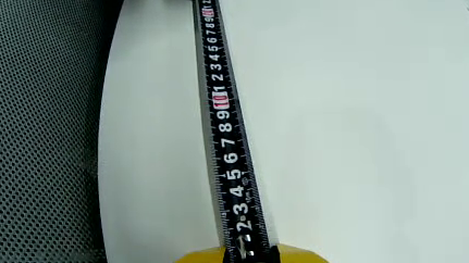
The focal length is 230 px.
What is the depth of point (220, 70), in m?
0.164
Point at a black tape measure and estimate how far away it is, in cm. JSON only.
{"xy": [234, 187], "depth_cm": 13.1}
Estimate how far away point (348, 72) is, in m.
0.167
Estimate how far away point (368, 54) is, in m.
0.174
